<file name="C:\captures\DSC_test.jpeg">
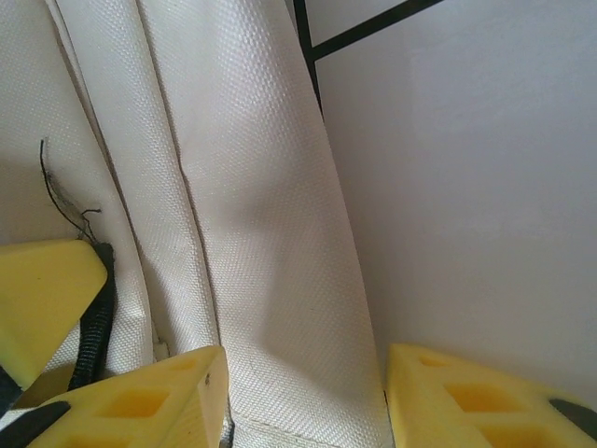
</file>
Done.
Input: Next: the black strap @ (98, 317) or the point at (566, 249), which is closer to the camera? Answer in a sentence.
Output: Between the black strap @ (98, 317) and the point at (566, 249), the one more in the foreground is the point at (566, 249).
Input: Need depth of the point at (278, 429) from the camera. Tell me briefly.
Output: The point at (278, 429) sits 4.1 inches from the camera.
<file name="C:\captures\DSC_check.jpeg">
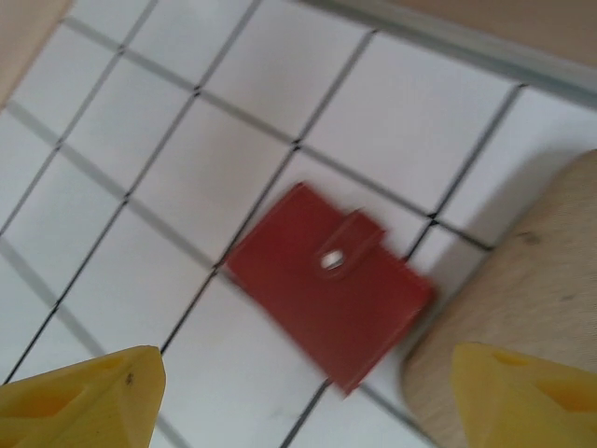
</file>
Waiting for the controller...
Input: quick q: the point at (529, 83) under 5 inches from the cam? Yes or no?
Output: No
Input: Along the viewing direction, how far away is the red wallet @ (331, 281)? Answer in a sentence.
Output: The image puts the red wallet @ (331, 281) at a depth of 8.1 inches.
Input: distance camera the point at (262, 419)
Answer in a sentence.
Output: Measured from the camera, the point at (262, 419) is 8.5 inches away.
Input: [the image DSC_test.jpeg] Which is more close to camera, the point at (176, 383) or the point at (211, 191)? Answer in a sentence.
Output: Between the point at (176, 383) and the point at (211, 191), the one more in the foreground is the point at (176, 383).
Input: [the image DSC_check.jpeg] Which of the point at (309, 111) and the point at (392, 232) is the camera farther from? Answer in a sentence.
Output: From the camera's viewpoint, the farther of the point at (309, 111) and the point at (392, 232) is the point at (309, 111).
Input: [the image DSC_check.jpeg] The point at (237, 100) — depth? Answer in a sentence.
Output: The camera is separated from the point at (237, 100) by 10.7 inches.
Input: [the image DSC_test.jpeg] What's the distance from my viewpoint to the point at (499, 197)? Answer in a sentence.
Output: The camera sees the point at (499, 197) at a depth of 3.2 inches.
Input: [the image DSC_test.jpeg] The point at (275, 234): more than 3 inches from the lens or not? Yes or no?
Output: Yes
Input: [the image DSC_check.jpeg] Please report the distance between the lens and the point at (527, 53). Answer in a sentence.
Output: Seen from the camera, the point at (527, 53) lies at a depth of 8.3 inches.
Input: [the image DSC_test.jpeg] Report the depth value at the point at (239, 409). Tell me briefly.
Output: The depth of the point at (239, 409) is 4.3 inches.
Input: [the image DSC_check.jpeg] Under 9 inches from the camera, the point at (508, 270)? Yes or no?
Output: Yes
